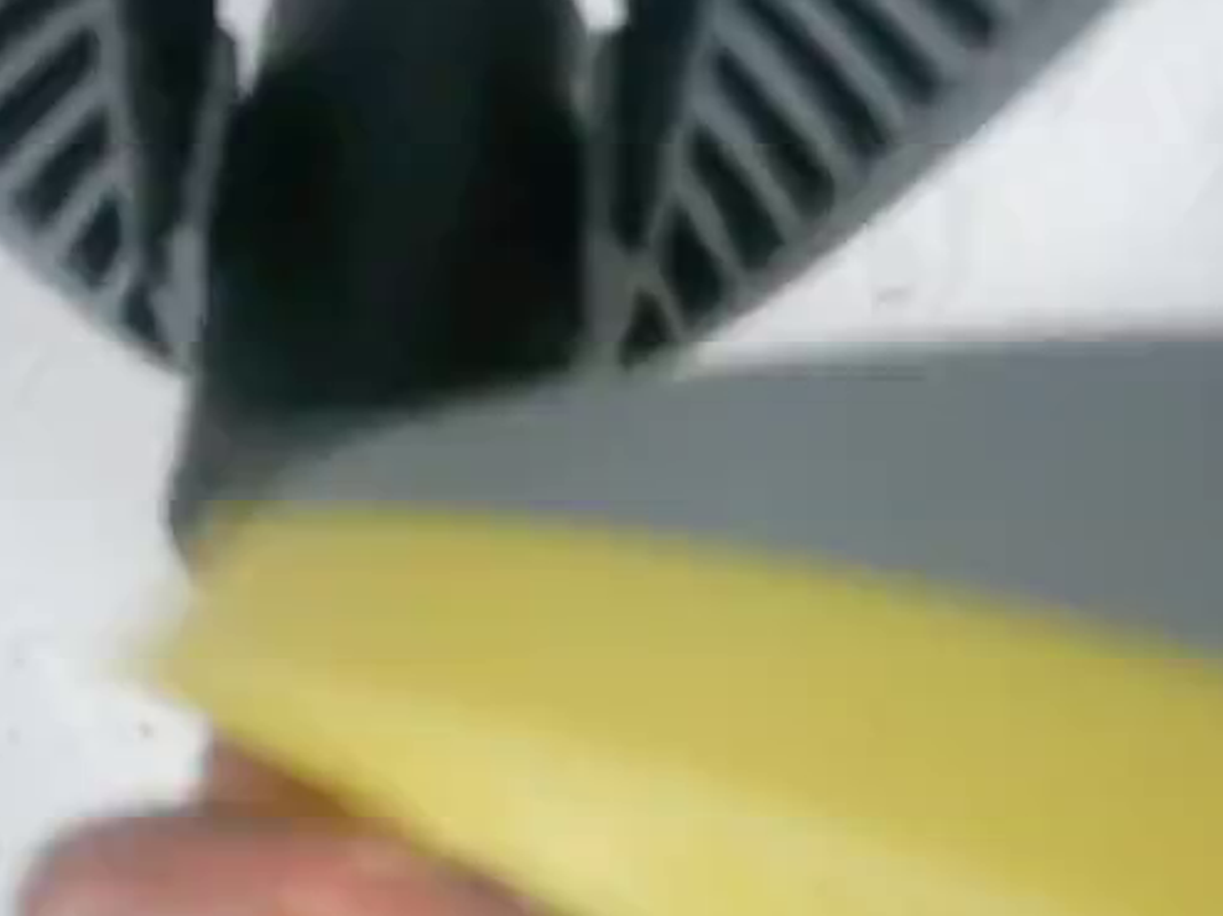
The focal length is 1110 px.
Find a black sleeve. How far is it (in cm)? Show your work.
Pixel: (389, 157)
Edge pixels: (210, 256), (581, 265)
Span in pixels = sqrt((581 - 210)^2 + (265 - 256)^2) = 371 px
Real span ≈ 2.8 cm
Depth = focal length * real span / span in pixels = 1110 * 2.8 / 371 = 8.4 cm
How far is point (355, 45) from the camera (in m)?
0.085
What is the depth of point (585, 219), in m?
0.089
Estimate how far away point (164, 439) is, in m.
0.266
